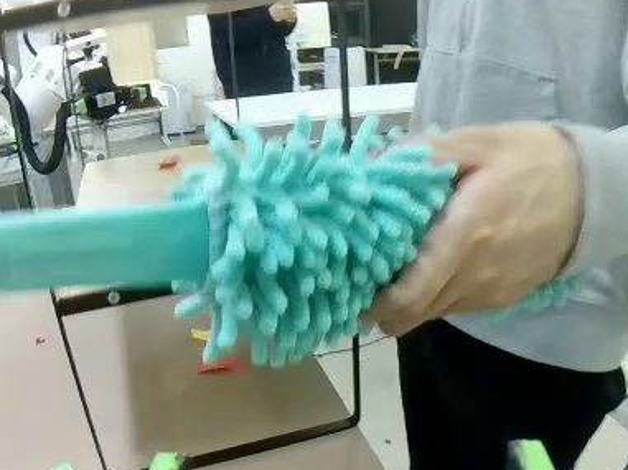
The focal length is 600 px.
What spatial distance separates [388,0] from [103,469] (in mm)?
4557

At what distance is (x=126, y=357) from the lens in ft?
1.930

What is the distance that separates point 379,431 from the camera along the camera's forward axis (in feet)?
5.412

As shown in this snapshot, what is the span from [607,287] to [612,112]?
15.3cm

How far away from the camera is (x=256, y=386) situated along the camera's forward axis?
529 mm

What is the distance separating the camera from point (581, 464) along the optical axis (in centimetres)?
144.6

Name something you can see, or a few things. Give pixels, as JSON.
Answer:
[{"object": "duster", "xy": [285, 259]}]

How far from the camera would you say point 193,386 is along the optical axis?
0.535m

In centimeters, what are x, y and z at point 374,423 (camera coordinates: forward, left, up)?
(168.1, -18.0, -55.0)

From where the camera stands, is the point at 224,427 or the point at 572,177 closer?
the point at 572,177

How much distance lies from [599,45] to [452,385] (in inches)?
16.32

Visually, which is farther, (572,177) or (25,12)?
(25,12)

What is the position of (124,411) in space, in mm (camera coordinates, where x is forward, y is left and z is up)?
(501, 172, -157)

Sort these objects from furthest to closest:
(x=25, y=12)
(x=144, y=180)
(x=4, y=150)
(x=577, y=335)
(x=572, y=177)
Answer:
(x=4, y=150) → (x=144, y=180) → (x=577, y=335) → (x=25, y=12) → (x=572, y=177)

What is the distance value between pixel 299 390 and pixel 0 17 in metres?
0.387

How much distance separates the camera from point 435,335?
0.688m

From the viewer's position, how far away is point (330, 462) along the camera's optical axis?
16.92 inches

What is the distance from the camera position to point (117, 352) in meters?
0.598
